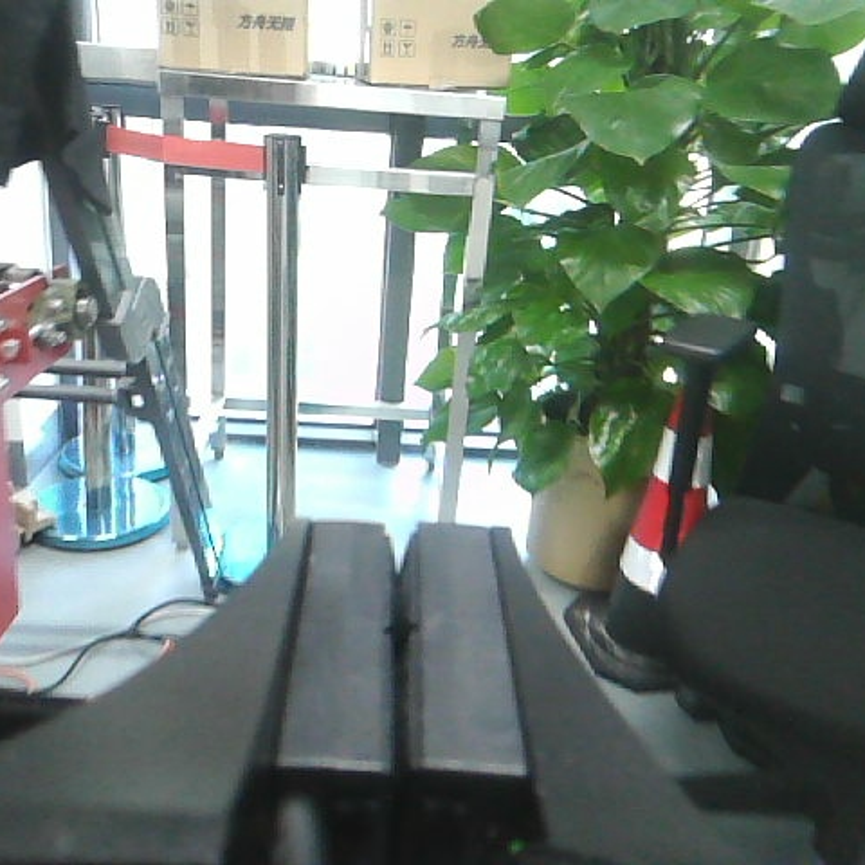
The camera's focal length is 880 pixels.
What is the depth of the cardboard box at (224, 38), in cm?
148.3
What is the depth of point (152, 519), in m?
1.920
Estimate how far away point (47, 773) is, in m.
0.061
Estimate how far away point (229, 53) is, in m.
1.530
